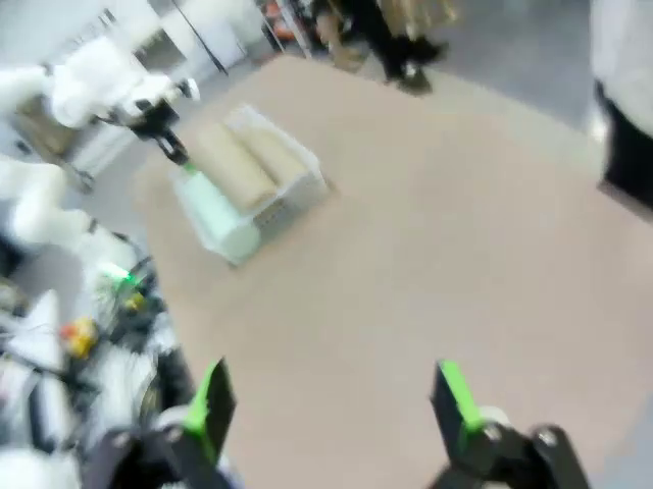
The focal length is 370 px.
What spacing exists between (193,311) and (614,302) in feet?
1.95

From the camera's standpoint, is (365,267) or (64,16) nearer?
(365,267)

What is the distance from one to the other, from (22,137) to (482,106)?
393.9cm

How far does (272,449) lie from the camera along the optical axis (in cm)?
40.1

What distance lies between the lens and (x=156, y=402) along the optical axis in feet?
2.08

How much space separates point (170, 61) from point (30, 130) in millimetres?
1637

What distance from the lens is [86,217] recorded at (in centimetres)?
83.6

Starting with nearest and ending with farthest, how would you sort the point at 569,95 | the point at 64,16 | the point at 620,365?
the point at 620,365, the point at 569,95, the point at 64,16

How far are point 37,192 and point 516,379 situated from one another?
100.5 cm

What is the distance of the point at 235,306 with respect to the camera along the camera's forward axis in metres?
0.54

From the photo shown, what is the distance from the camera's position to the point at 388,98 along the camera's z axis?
2.179 feet

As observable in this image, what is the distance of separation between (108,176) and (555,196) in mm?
3930

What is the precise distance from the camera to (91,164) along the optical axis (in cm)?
342.1

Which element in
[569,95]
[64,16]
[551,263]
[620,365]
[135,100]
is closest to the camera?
[620,365]

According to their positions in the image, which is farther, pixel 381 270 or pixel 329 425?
pixel 381 270

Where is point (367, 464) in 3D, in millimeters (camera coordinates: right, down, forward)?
(43, 220, 350)

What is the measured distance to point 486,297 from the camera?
391mm

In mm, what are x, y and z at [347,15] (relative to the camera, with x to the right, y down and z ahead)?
(112, -1364, 1781)

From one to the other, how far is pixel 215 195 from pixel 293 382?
0.32m

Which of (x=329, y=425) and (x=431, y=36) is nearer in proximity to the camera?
(x=329, y=425)

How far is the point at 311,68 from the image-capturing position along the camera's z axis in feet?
2.85

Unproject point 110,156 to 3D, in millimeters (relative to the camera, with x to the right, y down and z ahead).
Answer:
(-2395, -1113, 3503)

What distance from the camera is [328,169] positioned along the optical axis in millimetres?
618
